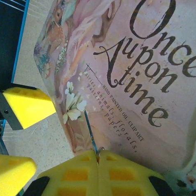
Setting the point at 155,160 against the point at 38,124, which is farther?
the point at 38,124

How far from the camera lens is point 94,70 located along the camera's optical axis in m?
0.12

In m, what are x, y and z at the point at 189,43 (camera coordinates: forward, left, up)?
(0.072, -0.042, 0.025)

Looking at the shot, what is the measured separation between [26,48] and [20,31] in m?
0.14

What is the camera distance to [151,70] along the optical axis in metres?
0.09

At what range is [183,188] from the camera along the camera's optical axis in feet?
0.22

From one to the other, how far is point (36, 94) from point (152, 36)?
15.2 centimetres

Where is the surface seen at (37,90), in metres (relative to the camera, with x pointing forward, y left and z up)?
(0.202, 0.076, 0.010)

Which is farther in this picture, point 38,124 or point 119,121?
point 38,124

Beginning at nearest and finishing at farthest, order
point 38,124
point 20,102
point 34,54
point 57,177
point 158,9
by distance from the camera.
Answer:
point 57,177 → point 158,9 → point 20,102 → point 34,54 → point 38,124

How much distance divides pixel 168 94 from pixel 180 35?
0.03 m

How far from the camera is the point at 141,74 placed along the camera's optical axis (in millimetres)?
90

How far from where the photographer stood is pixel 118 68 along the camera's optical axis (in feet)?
0.34

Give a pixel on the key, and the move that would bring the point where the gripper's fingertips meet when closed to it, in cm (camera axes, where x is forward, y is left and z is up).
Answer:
[90,130], offset (2.4, 0.6, 1.2)

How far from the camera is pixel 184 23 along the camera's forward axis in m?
0.07

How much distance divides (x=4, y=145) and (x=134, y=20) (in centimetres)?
65.3

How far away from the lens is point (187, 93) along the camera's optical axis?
2.80 inches

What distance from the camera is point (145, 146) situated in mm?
83
